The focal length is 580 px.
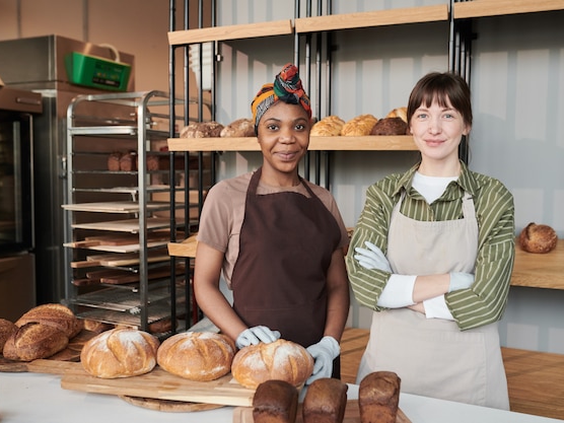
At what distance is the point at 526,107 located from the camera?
2433mm

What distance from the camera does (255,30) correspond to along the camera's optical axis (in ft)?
8.18

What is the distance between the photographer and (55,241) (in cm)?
375

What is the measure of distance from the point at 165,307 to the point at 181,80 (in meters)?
2.84

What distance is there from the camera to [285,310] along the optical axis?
149cm

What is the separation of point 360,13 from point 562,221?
1.20 m

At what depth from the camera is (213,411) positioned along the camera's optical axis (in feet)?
3.52

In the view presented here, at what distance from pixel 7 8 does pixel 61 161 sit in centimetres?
211

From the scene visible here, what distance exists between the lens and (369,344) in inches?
62.6

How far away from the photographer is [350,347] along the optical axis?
2514 millimetres

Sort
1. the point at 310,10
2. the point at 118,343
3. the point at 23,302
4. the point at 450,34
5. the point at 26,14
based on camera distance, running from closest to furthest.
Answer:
the point at 118,343, the point at 450,34, the point at 310,10, the point at 23,302, the point at 26,14

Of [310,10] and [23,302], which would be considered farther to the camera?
[23,302]

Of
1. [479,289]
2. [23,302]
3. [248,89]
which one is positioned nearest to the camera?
[479,289]

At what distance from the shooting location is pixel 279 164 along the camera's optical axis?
4.90ft

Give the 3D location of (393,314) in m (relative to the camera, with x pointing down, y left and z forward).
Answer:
(0.27, -0.29, 1.51)

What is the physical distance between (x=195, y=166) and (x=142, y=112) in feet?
2.43

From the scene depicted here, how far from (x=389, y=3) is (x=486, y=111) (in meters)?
0.67

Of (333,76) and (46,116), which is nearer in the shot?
(333,76)

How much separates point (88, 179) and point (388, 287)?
2.75 m

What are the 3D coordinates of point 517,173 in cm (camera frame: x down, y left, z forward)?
(-16, -101, 246)

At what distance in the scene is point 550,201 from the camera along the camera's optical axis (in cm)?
242

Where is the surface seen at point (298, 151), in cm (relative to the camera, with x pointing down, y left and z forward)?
(-16, -4, 150)

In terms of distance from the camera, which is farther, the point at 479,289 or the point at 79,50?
the point at 79,50
